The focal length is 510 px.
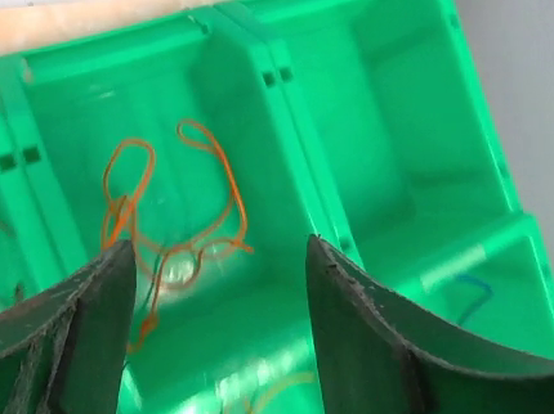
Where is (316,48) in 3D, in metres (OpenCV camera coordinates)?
(0.026, -0.107, 0.336)

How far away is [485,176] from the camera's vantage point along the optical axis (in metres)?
0.30

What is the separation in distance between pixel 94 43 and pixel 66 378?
0.671ft

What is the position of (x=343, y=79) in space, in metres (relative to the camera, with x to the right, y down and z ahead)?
(0.045, -0.088, 0.344)

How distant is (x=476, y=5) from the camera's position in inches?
15.79

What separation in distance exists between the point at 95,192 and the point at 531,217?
9.69 inches

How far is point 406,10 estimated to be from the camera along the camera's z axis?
307 mm

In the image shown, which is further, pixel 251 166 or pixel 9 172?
pixel 251 166

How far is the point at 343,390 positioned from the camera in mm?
107

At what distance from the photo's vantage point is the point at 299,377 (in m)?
0.32

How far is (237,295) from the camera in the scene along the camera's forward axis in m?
0.31

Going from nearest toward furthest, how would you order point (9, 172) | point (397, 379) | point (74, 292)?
1. point (397, 379)
2. point (74, 292)
3. point (9, 172)

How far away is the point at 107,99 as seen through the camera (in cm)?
27.8

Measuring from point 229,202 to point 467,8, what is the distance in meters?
0.26

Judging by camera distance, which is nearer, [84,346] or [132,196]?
[84,346]

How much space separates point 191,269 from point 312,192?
0.10m

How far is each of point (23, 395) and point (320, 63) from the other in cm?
30.5

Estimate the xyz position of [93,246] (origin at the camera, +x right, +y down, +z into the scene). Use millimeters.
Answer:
(-102, 22, 274)

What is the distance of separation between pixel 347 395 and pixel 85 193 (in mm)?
214

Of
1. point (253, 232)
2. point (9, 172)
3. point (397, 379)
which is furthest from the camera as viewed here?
point (253, 232)

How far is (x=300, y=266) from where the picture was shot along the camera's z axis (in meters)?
0.27

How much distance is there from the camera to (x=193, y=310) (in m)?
0.30

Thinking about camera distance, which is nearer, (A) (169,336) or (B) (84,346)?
(B) (84,346)
